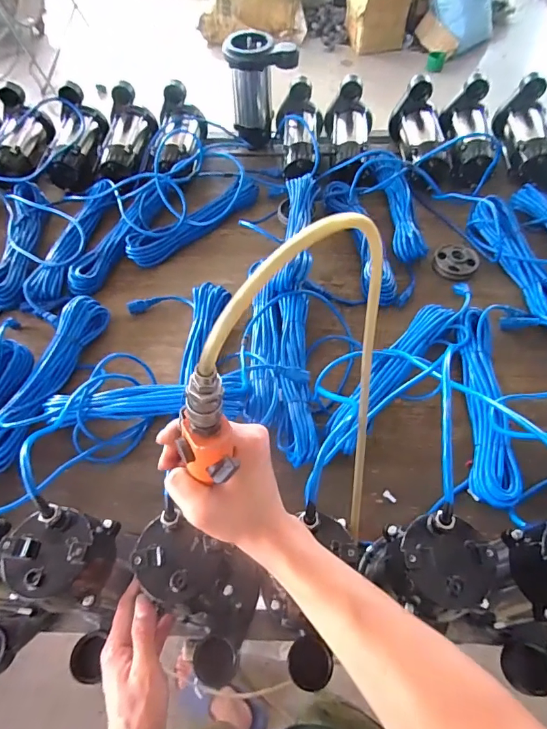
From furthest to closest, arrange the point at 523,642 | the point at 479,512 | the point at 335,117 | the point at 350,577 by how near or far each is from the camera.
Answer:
the point at 335,117 > the point at 479,512 > the point at 523,642 > the point at 350,577

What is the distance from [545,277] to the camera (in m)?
0.85

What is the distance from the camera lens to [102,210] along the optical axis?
1.01m

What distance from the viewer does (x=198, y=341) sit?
30.76 inches

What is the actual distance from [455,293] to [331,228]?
2.344 ft

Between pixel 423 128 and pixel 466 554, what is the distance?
3.447 ft

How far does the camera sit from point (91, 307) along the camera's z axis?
0.83m

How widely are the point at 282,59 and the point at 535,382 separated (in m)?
0.87

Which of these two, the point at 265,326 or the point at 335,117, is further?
the point at 335,117

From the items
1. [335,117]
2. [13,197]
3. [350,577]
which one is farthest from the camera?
[335,117]

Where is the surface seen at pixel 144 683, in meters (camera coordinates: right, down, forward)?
(-0.114, 0.281, 0.380)

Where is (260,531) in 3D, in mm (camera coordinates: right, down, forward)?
(-10, 130, 337)

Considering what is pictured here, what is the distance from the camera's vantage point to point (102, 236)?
3.174ft

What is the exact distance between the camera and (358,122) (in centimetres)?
110.6

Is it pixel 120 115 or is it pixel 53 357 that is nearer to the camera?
pixel 53 357

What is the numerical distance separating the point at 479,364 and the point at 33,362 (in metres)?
0.79

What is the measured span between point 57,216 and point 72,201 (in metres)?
0.08

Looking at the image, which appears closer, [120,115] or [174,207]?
[174,207]

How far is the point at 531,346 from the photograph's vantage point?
822 millimetres

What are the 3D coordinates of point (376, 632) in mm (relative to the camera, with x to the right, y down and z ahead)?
(74, 192, 308)

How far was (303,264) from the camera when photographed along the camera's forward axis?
777 mm

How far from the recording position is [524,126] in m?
1.10

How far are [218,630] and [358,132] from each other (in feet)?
3.65
